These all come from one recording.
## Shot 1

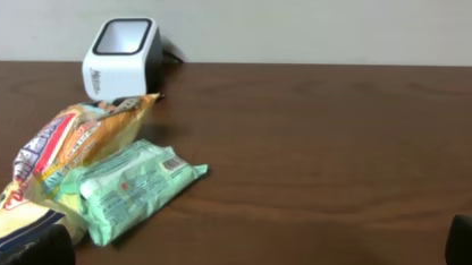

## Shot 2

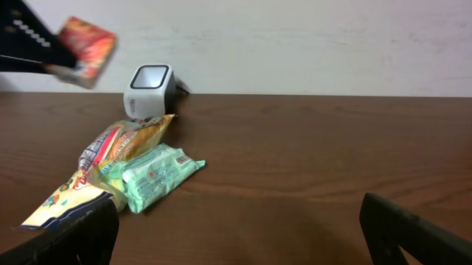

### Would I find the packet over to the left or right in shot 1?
Left

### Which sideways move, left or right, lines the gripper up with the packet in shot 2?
Left

